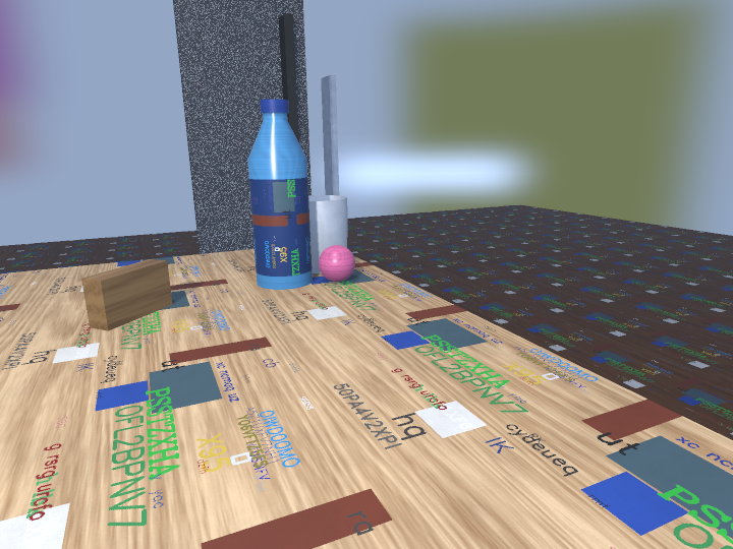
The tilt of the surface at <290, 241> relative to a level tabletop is 90 deg.
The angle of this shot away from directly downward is 75 deg.
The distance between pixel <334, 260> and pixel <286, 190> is 0.093 m.
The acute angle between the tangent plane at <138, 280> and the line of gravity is 0 deg.
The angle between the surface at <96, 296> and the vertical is 0 deg.
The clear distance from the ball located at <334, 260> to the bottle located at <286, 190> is 0.008 m.
